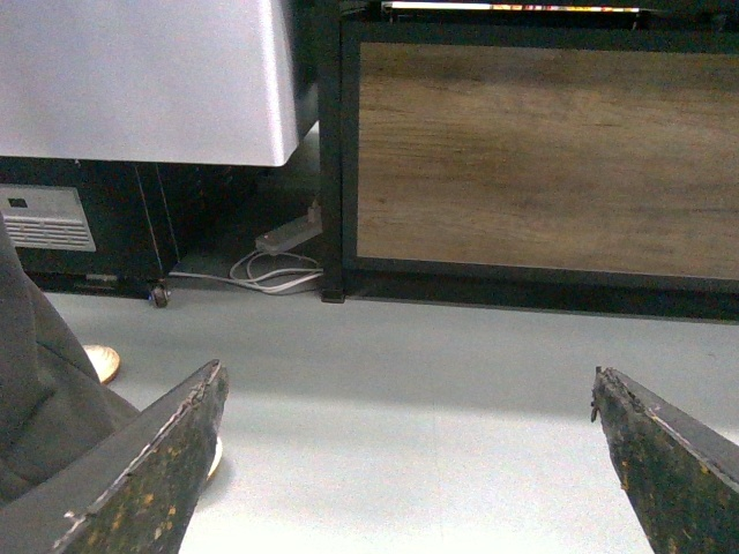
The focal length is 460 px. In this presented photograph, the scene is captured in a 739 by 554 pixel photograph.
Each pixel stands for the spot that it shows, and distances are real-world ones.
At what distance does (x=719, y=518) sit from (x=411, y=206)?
0.82 meters

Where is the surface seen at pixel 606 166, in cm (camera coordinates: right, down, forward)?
(41.3, -20.1, 79.5)

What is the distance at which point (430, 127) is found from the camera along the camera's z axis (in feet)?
2.57

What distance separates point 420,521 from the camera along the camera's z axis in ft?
2.02

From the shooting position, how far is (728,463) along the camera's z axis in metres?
0.07

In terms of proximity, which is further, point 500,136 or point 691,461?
point 500,136

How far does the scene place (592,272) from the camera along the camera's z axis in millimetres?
920

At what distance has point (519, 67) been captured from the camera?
2.377 feet

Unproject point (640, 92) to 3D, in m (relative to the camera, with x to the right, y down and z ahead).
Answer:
(0.434, -0.303, 0.730)

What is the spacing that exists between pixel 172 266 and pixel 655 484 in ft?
3.46

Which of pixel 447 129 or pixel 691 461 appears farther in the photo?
pixel 447 129

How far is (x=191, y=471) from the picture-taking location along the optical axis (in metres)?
0.08

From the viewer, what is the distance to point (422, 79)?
746mm

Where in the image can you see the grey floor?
(404,347)

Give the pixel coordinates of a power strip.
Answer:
(290, 237)

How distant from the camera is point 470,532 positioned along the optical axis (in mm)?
603

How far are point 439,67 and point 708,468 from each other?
30.03 inches

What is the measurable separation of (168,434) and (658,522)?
0.281 ft

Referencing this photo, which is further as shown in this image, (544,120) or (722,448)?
(544,120)
